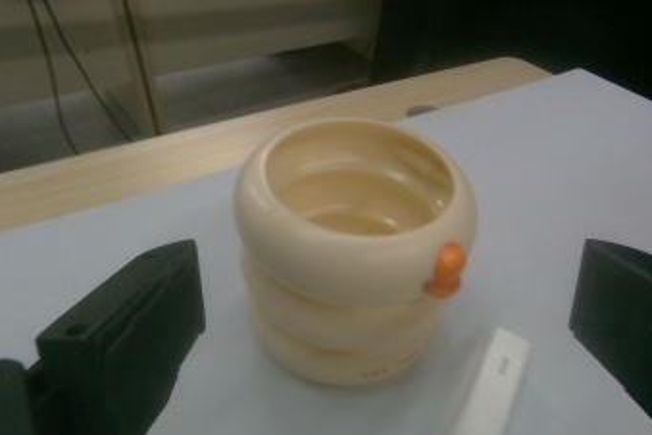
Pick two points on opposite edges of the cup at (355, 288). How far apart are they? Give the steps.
Physical size ≈ 12.5 cm
Opposite edges: (355, 120), (355, 383)
Size in pixels = 383 − 120 = 263 px
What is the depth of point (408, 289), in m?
0.151
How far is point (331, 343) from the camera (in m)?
0.174
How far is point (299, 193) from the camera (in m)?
0.209
